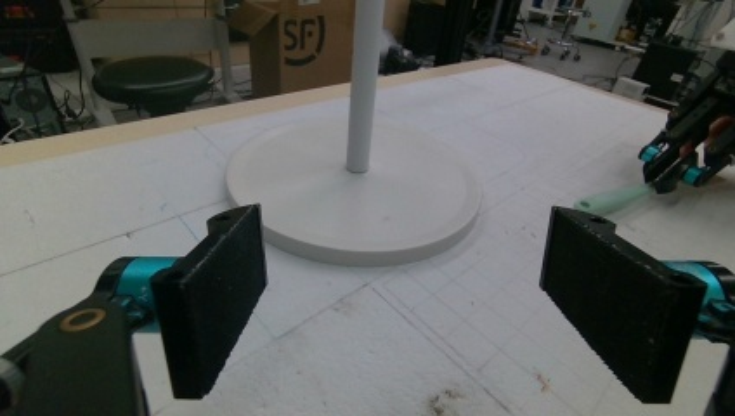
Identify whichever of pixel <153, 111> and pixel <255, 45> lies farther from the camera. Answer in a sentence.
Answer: Looking at pixel <153, 111> and pixel <255, 45>, the one further back is pixel <255, 45>.
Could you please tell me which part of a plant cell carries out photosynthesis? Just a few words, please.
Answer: The chloroplast
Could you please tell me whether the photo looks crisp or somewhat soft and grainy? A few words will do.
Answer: Somewhat soft and grainy
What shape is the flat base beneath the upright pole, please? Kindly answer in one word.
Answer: Round
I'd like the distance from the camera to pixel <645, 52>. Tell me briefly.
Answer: Measured from the camera, pixel <645, 52> is 274.7 cm away.
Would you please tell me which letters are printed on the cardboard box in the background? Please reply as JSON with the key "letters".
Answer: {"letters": "SF"}
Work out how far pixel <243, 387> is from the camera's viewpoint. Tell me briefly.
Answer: The camera's distance to pixel <243, 387> comes out to 16.4 cm.
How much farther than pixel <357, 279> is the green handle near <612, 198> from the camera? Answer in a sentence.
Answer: The additional distance from the camera to the green handle near <612, 198>, beyond pixel <357, 279>, is 10.8 cm.
